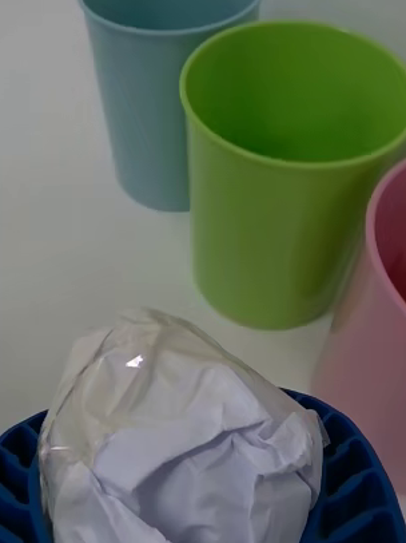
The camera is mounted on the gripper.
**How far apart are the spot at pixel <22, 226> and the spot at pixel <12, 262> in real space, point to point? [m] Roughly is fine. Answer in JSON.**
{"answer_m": 0.05}

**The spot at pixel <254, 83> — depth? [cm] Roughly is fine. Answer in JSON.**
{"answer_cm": 45}

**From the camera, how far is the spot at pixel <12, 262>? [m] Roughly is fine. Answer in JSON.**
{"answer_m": 0.54}

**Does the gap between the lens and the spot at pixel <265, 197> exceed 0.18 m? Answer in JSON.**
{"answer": true}

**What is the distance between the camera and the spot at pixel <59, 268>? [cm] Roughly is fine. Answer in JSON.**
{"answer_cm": 54}

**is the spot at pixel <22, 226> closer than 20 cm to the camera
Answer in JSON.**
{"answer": false}

